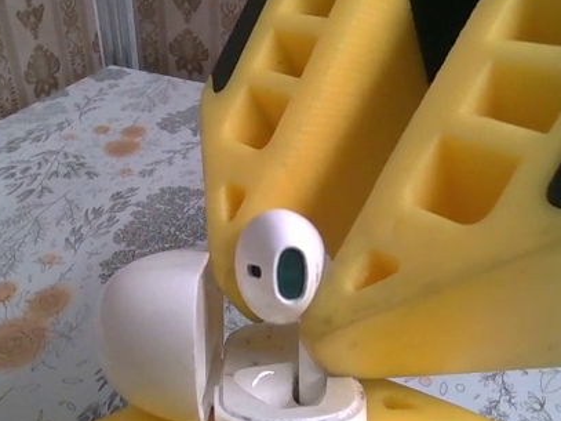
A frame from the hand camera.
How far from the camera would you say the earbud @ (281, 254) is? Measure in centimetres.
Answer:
The depth is 6.7 centimetres.
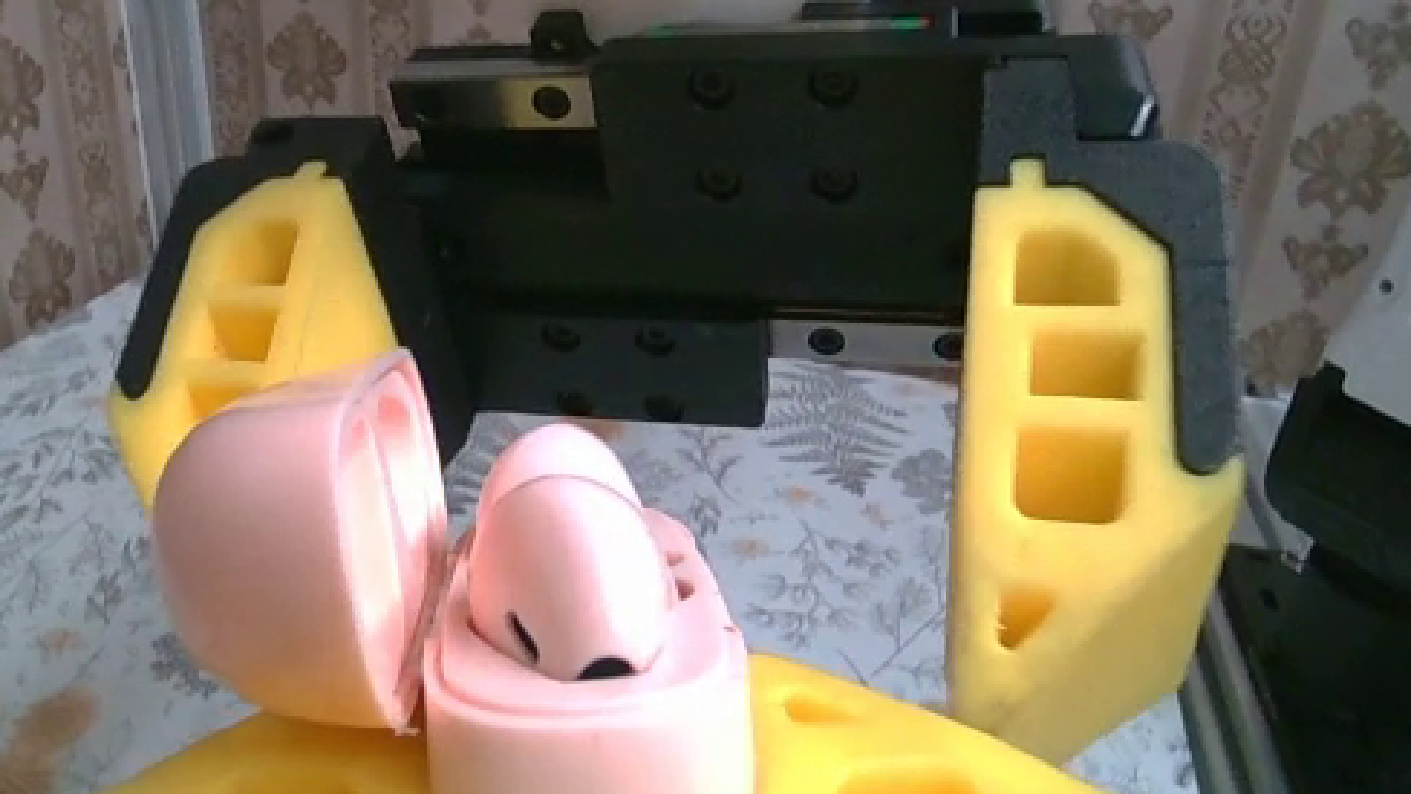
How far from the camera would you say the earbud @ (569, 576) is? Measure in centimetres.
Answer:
The depth is 6.7 centimetres.
